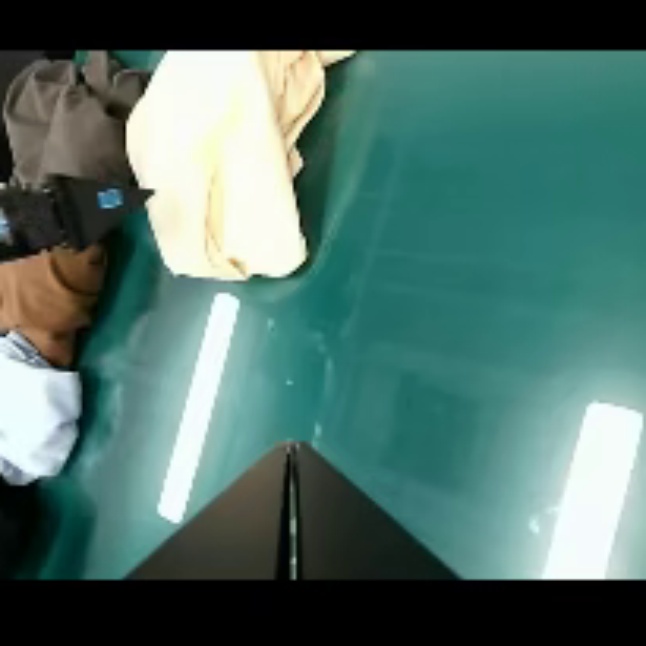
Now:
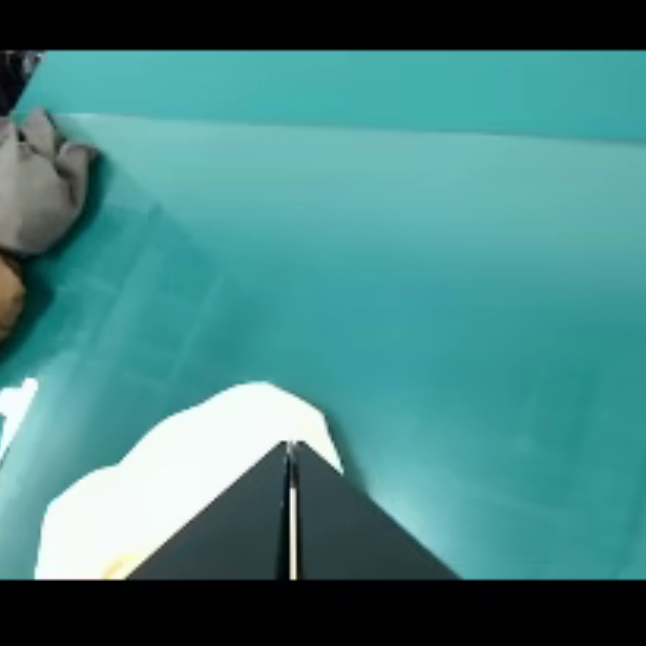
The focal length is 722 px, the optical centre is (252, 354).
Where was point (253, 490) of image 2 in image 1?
on the gripper
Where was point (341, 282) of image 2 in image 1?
[418, 175]
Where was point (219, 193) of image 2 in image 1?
hidden
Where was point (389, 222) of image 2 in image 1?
[470, 80]
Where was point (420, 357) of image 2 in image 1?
[524, 261]
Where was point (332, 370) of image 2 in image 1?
[416, 293]
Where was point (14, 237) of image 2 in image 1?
hidden
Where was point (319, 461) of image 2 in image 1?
on the gripper
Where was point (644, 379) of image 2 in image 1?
out of view
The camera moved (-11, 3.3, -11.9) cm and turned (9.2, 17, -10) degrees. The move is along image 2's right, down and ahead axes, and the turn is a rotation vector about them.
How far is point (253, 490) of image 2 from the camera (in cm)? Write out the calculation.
Same point in image 1: it moves with the camera, so can't triangulate
Estimated depth ≈ 13.7 cm
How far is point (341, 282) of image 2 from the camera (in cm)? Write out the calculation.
Same point in image 1: (418, 175)
Lens distortion: small
With the camera's turn undone = (418, 175) rotated by (-9.2, -17, 10) degrees = (217, 309)
Shift in x = 217 - 341 = -124 px
Pixels from centre = 217 - 252 = -35 px
Depth = (focal length * move right - pixels from centre * move ahead) / shift = (722 * (-11) - (-35) * (-11.9)) / (-124) = (-7942 - 416.5) / (-124) = -8358.5 / (-124) = 67.4 cm
